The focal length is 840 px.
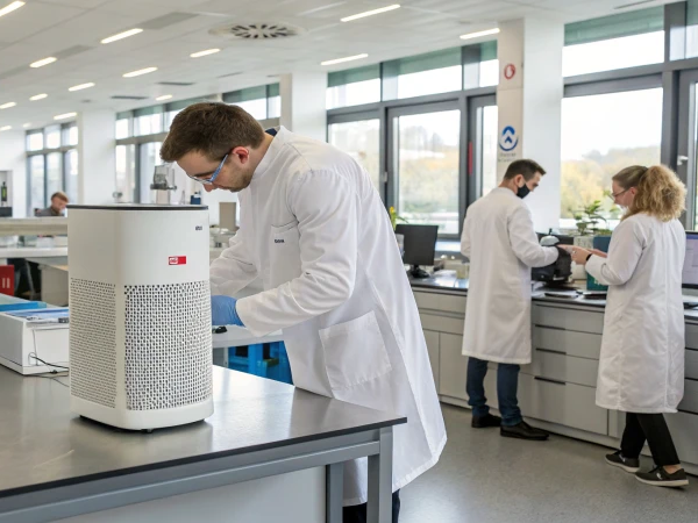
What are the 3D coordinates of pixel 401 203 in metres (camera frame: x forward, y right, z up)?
(8.85, 0.55, 0.60)

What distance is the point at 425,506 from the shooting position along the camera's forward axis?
3567 mm

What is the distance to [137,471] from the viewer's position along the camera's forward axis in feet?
4.76

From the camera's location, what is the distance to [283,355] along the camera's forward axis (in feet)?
14.0

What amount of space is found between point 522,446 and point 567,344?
23.3 inches

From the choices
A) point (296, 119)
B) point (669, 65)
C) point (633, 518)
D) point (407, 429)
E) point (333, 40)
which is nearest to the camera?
point (407, 429)

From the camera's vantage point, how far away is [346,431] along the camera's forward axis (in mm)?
1730

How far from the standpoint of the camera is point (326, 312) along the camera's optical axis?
1927mm

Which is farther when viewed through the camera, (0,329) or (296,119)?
(296,119)

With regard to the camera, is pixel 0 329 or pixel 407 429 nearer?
pixel 407 429

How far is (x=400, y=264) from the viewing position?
2041mm

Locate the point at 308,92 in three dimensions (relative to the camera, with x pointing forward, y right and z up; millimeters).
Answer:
(9372, -450, 1893)

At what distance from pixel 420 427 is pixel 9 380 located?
3.64ft

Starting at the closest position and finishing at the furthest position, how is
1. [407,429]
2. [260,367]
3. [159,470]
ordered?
[159,470] → [407,429] → [260,367]

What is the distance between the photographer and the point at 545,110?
6495 millimetres

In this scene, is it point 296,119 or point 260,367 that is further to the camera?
point 296,119

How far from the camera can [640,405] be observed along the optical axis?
381 cm

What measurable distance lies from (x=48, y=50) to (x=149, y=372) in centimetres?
721

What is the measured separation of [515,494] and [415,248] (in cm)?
256

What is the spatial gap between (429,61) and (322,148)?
6637 mm

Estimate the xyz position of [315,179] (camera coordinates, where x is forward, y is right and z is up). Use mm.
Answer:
(1849, -73, 181)

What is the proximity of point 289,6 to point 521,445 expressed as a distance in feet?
11.5

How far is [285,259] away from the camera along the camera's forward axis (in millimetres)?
1975
